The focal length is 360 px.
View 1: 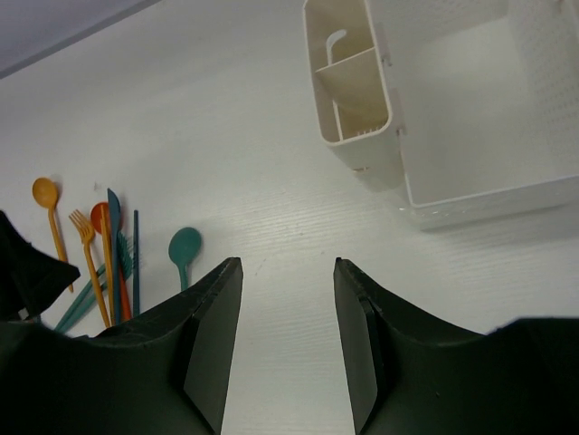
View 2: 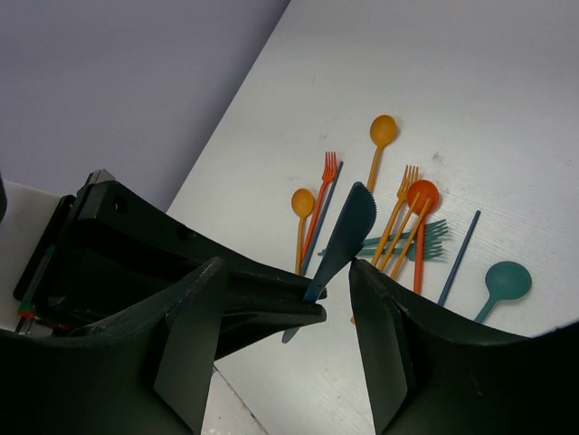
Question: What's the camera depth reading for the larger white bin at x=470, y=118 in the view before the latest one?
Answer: 12.6 inches

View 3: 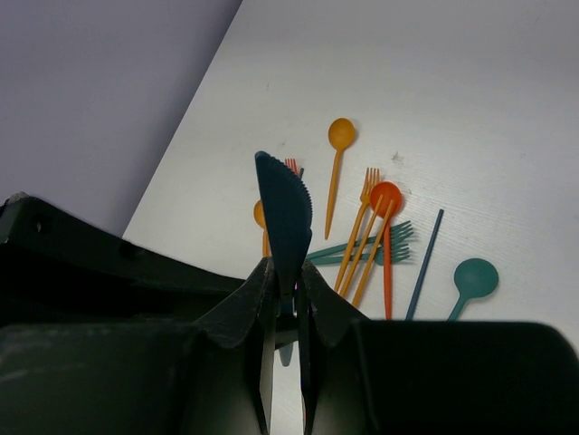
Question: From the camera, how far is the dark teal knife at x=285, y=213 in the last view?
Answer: 4.9 inches

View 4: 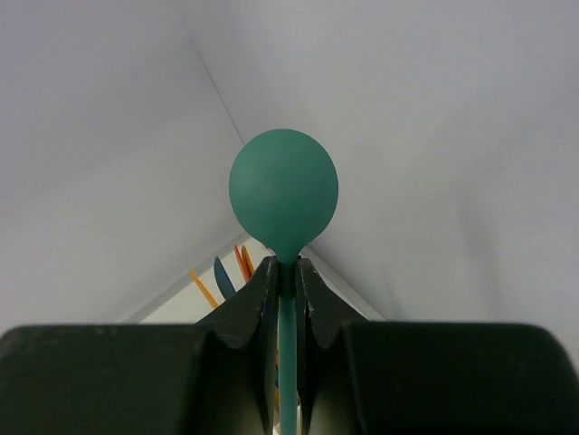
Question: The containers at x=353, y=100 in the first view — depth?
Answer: 10.5 inches

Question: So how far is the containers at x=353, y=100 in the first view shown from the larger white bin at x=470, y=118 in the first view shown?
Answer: 5.0 inches

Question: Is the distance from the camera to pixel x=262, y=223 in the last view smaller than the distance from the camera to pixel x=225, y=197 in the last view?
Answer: Yes

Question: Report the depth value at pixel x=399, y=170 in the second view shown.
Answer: 19.6 inches

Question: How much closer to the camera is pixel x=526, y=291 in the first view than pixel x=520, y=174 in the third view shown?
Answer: 4.1 inches

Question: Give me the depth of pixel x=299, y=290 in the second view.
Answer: 7.3 inches

